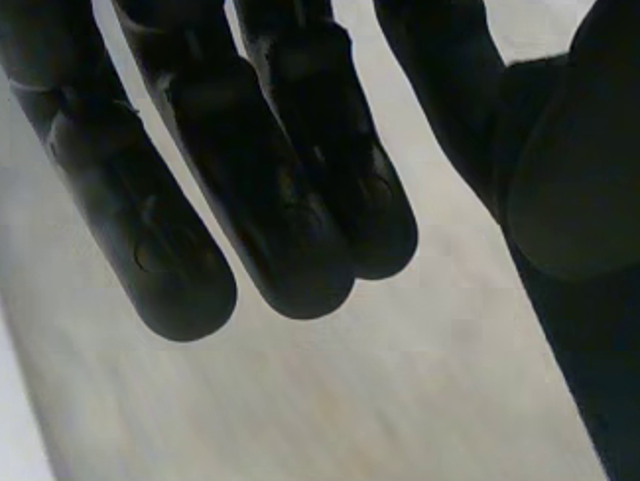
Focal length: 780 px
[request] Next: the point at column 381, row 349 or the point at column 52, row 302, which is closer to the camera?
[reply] The closer one is the point at column 381, row 349.
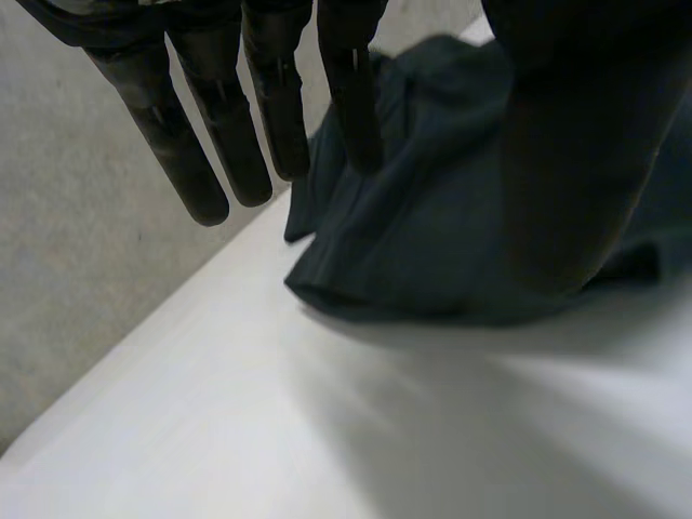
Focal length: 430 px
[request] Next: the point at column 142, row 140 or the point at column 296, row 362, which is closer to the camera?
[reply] The closer one is the point at column 296, row 362.
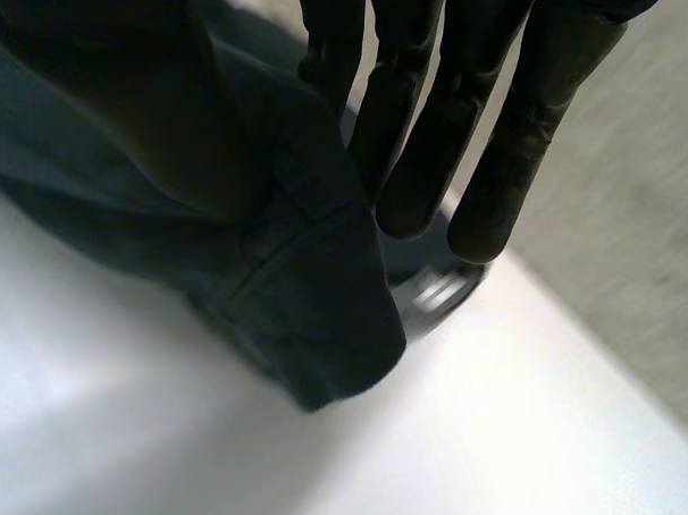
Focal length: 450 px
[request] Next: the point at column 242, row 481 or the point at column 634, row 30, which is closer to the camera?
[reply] The closer one is the point at column 242, row 481.
